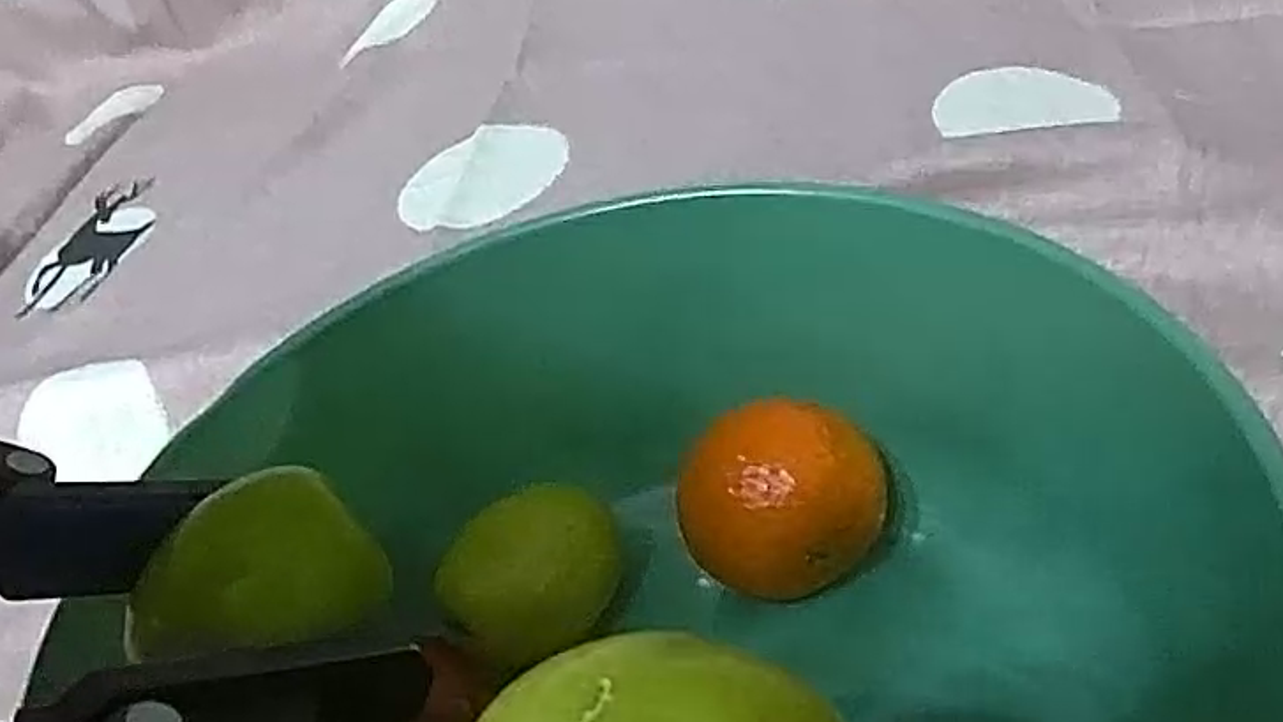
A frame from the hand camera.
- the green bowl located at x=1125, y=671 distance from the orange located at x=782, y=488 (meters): 0.077
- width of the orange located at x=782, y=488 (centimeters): 4.3
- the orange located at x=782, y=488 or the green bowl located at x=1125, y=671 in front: green bowl
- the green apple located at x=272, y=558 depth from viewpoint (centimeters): 14.3
